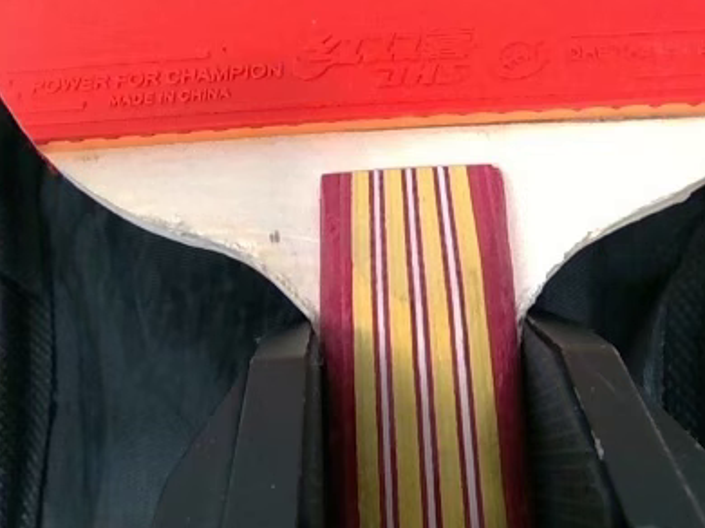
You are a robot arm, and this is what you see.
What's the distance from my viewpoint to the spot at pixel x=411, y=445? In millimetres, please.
about 79 millimetres
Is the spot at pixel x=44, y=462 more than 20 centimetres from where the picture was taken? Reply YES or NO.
NO
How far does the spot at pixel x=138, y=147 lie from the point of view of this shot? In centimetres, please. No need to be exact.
about 11 centimetres
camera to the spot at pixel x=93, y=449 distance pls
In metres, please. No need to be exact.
about 0.12 metres
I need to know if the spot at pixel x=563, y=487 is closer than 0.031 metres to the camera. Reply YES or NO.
NO
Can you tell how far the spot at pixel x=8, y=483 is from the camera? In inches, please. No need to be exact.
about 5 inches
